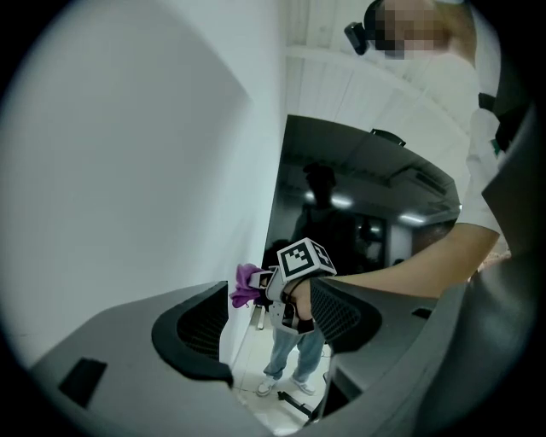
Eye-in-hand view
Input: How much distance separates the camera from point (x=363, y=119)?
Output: 1.301 m
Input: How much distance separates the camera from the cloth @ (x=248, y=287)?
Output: 0.272 m
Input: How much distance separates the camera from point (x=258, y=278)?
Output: 0.259 m
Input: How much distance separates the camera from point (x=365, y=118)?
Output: 1.272 m
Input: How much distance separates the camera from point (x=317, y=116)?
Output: 1.483 m
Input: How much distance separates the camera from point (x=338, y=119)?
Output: 1.437 m
